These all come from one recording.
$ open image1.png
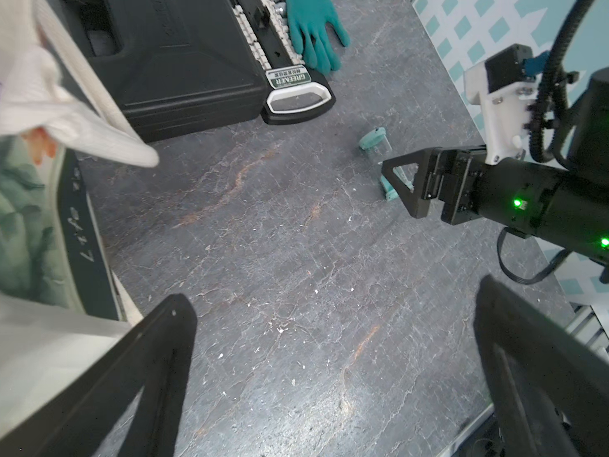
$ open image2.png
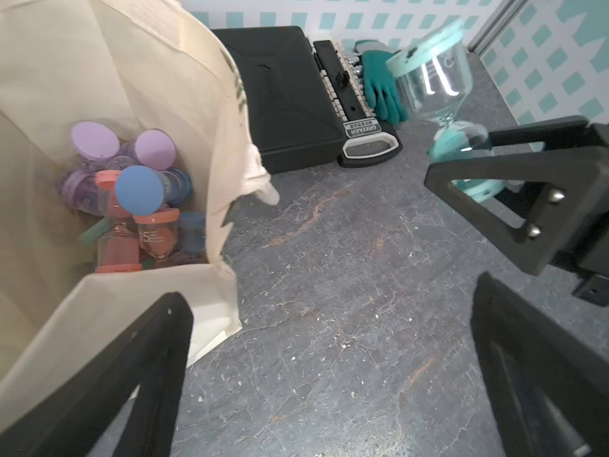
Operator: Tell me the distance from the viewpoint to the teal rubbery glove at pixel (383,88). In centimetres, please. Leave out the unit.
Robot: 51.5
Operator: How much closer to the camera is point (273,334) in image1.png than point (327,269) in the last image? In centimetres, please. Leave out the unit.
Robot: 11.7
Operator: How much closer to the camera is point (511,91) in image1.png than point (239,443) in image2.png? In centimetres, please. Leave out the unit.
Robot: 6.9
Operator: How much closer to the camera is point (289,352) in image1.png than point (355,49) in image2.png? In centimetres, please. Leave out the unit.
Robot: 22.1
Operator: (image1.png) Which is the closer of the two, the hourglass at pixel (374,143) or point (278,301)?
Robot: point (278,301)
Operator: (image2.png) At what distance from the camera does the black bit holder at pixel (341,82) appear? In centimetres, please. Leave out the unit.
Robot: 50.4
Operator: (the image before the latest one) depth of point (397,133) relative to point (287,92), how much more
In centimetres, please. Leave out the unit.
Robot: 12.2
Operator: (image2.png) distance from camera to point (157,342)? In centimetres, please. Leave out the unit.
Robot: 7.6
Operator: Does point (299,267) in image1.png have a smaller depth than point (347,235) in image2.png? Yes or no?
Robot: Yes.
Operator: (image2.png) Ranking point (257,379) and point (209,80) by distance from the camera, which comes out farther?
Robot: point (257,379)
